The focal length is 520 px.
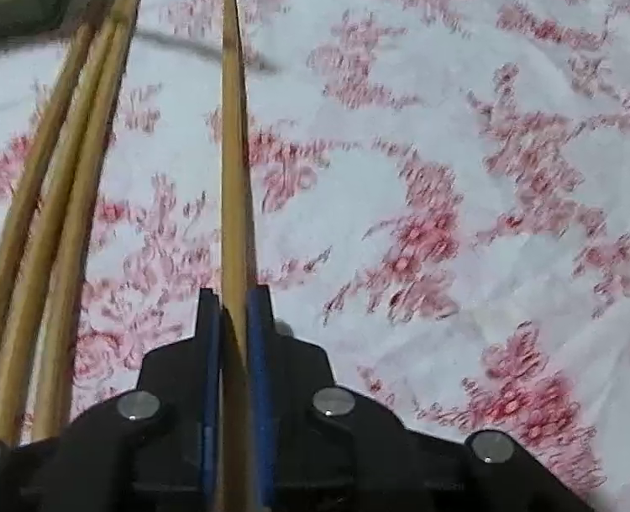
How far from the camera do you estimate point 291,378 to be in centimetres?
9.4

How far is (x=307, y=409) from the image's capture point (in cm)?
8.5

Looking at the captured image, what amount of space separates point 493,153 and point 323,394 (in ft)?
0.421

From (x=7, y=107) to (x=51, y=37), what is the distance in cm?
5.5

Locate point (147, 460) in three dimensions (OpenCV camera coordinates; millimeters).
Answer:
(-24, 32, 72)

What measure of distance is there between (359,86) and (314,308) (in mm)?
100

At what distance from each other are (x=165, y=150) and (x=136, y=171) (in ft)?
0.045

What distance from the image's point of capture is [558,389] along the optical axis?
132 millimetres

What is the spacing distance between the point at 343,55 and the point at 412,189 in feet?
0.256

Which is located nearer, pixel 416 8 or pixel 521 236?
pixel 521 236

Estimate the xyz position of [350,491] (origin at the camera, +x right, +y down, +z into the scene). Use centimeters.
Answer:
(0.6, 3.4, 7.0)

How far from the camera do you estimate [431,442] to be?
0.270 feet

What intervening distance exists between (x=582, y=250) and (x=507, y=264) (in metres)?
0.030

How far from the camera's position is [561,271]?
0.153 m

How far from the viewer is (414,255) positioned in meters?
0.156

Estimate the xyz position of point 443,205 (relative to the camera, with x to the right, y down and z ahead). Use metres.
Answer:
(0.042, -0.016, 0.167)

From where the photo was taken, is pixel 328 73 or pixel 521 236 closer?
pixel 521 236

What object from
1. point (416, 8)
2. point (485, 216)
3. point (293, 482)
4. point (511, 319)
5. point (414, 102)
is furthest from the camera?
point (416, 8)

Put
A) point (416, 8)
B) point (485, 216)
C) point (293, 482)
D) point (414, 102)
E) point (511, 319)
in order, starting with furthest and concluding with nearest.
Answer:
point (416, 8) → point (414, 102) → point (485, 216) → point (511, 319) → point (293, 482)

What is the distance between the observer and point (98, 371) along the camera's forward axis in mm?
132

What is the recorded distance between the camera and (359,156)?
0.583 ft

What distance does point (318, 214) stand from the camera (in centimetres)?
16.3
